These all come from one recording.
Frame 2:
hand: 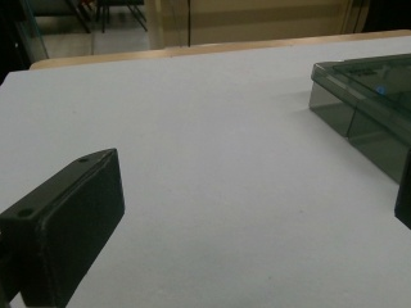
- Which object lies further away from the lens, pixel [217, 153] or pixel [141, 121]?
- Pixel [141, 121]
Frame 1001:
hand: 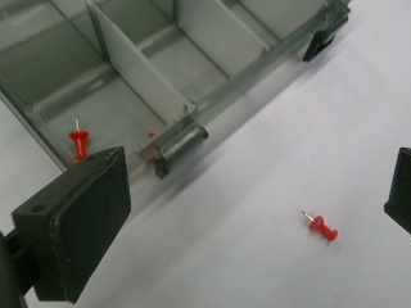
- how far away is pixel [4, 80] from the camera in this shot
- 5 inches
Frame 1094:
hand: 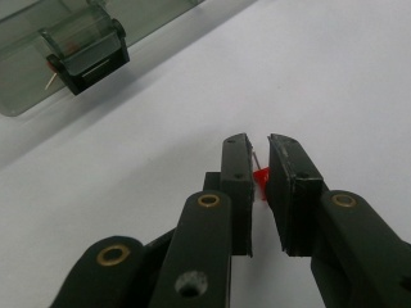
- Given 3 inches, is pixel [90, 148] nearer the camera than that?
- No
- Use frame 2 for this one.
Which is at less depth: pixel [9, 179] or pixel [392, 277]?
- Pixel [392, 277]
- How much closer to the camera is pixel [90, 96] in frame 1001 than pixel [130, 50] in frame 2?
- 91 inches
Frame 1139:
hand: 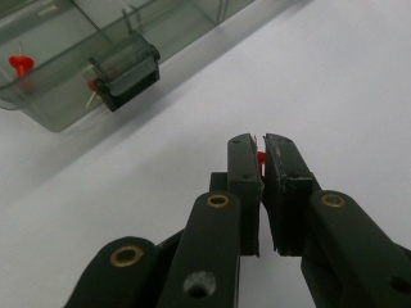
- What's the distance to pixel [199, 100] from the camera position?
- 5 inches
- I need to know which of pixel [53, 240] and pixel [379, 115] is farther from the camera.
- Pixel [379, 115]
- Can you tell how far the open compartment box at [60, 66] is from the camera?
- 4 inches
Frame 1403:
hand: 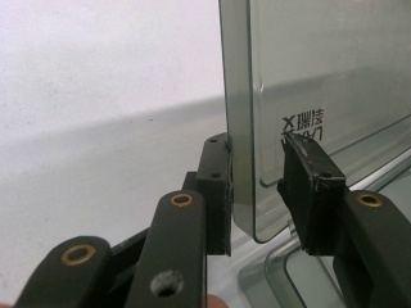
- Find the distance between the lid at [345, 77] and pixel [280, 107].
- 2 inches
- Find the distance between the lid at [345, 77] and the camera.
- 6 inches
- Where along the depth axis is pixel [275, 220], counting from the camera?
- 4 inches
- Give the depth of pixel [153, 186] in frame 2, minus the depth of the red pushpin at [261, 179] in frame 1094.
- 4 inches
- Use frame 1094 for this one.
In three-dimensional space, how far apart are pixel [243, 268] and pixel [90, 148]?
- 3 inches
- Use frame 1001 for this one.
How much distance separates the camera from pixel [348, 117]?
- 7 inches
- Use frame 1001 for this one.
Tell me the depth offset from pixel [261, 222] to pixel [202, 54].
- 1 inch
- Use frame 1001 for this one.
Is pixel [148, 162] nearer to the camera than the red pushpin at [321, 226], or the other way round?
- Pixel [148, 162]
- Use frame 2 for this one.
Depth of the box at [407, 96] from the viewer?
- 9 inches
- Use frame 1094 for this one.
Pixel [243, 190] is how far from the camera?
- 3 inches
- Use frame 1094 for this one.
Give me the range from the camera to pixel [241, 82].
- 5 inches
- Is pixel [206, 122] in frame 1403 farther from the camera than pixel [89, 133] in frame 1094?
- Yes
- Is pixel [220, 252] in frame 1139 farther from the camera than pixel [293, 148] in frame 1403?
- No
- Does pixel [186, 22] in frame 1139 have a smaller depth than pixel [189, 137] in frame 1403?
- Yes
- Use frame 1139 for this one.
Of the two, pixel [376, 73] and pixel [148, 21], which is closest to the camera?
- Pixel [148, 21]
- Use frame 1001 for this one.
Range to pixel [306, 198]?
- 6 inches
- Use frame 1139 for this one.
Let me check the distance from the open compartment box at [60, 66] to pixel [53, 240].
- 3 inches
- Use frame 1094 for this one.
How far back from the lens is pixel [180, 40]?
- 5 inches
